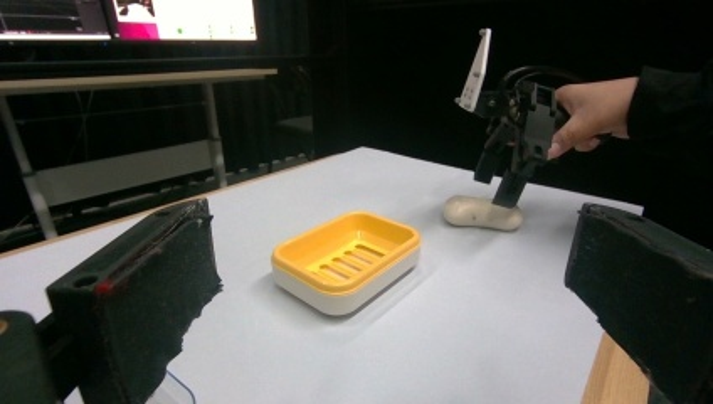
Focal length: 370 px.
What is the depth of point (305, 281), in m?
0.297
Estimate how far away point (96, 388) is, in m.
0.061
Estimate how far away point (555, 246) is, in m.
0.412
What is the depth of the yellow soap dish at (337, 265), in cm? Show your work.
True size ≈ 13.5 cm
Opposite edges: (289, 290), (415, 231)
Apparent size = √((415 − 289)² + (290 − 231)²) = 139 px
Distance = focal length × true size ÷ apparent size = 370 × 13.5 ÷ 139 = 35.9 cm
